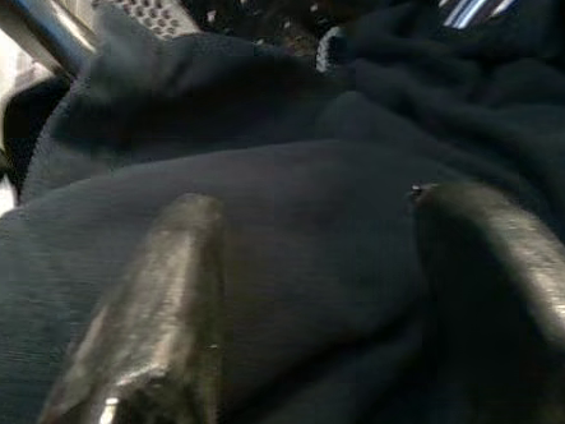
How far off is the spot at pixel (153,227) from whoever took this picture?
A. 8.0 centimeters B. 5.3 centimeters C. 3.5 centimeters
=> A
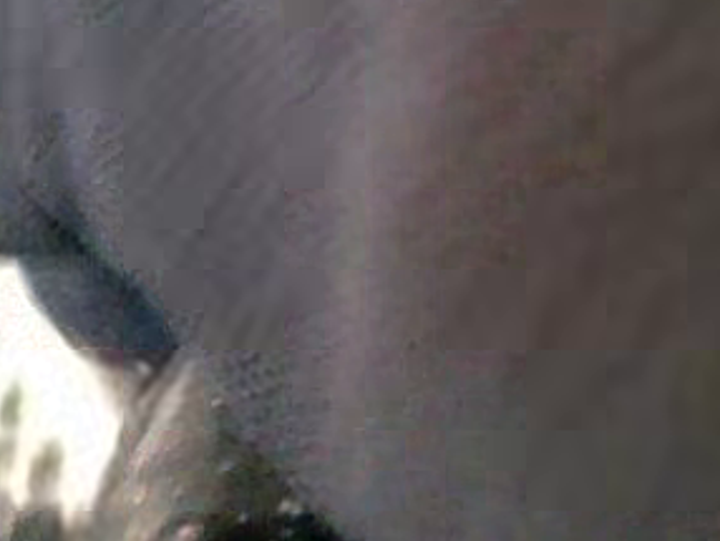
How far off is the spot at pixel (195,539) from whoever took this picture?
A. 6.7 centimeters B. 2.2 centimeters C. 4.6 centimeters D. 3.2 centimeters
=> A
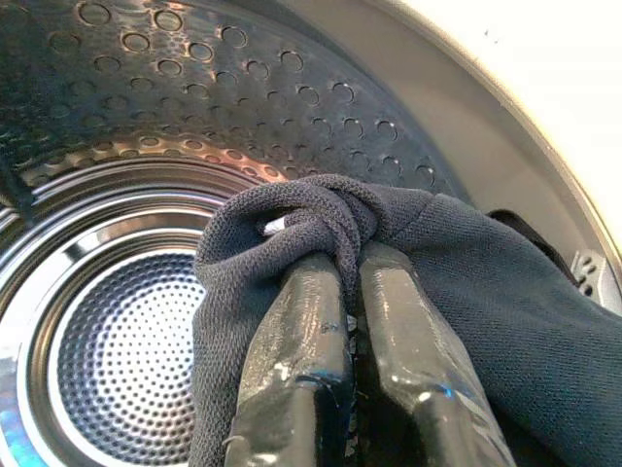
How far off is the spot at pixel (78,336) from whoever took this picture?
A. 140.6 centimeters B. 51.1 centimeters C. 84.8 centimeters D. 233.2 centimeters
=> B
